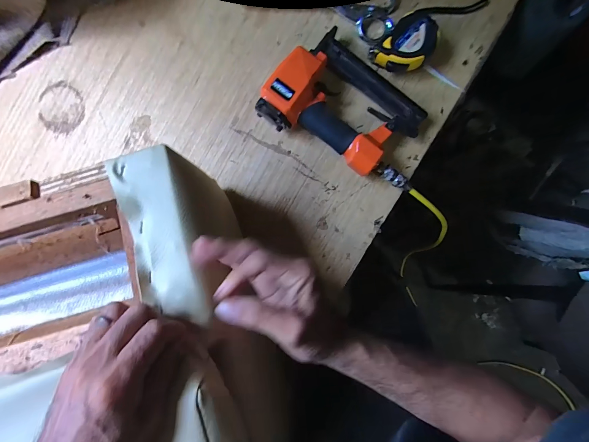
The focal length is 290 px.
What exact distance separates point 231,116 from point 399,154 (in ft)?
0.892

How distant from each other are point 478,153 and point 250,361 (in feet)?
4.292

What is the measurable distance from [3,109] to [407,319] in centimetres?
85.5

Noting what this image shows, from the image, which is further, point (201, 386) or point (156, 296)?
point (156, 296)

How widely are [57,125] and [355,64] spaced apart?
18.87 inches

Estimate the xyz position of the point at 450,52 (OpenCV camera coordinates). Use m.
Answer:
(0.243, -0.263, 0.451)

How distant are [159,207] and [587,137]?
57.34 inches

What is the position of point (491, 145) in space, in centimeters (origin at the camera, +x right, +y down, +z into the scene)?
(80.6, -30.9, 119.0)

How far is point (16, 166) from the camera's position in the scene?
1.555 feet

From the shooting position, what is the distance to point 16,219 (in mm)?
297

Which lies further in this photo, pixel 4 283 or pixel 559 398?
pixel 559 398

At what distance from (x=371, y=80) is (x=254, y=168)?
22.2 centimetres

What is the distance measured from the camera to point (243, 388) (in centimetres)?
28.7

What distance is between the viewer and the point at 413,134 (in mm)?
441

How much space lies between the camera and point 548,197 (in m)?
1.079

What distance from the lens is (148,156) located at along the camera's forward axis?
29.7 cm

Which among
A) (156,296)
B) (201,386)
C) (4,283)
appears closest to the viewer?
(201,386)

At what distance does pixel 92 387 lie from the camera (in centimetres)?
19.0

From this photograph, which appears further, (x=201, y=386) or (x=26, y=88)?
(x=26, y=88)

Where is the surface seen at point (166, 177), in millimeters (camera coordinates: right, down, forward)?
(-128, -44, 291)

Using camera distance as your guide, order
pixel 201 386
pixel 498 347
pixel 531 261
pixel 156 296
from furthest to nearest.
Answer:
pixel 498 347 → pixel 531 261 → pixel 156 296 → pixel 201 386

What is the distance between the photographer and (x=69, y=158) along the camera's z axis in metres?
0.468

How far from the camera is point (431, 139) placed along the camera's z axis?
45.5 cm
